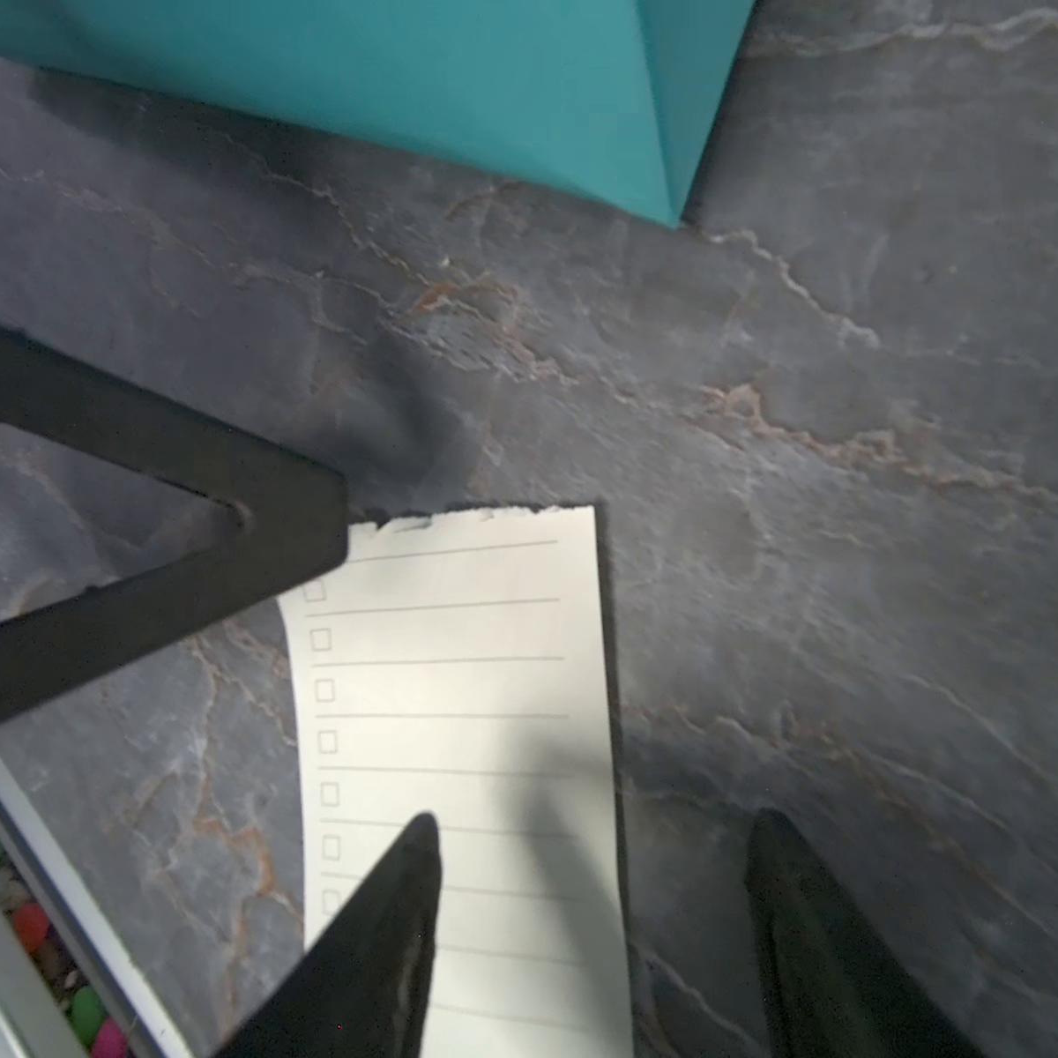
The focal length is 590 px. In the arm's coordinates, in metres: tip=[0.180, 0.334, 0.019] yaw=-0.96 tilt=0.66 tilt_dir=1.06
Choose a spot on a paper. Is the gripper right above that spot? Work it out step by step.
Paper: at (458, 659)
Going straight down, the gripper lands at: (617, 826)
Error right in the picture ≈ -0.034 m
Error up in the picture ≈ 0.027 m
Picture right, in the arm's axes = (cos(yaw), sin(yaw)) = (cos(-0.96), sin(-0.96)) = (0.574, -0.819)
Picture up, in the arm's axes = (-sin(yaw), cos(yaw)) = (0.819, 0.574)
Move = error right × picture right + error up × picture up = -0.034 × (0.574, -0.819) + 0.027 × (0.819, 0.574) = (0.003, 0.043) m
New position = tip + move = (0.180, 0.334) + (0.003, 0.043) = (0.183, 0.377) m
Distance to move = √(0.003² + 0.043²) = 0.043 m
Lined up (within 0.02 m)? 0.043 ≥ 0.02, so no
